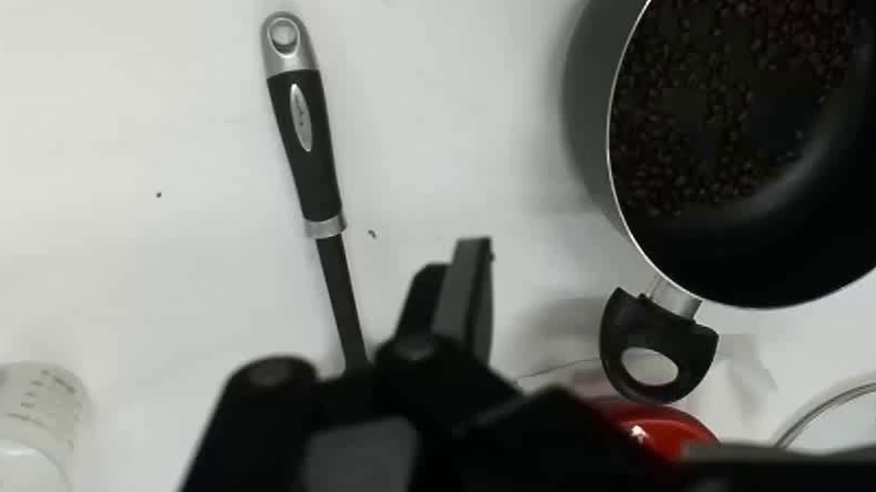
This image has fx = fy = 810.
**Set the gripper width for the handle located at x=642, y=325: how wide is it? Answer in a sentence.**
The real width of the handle located at x=642, y=325 is roughly 7.4 cm.

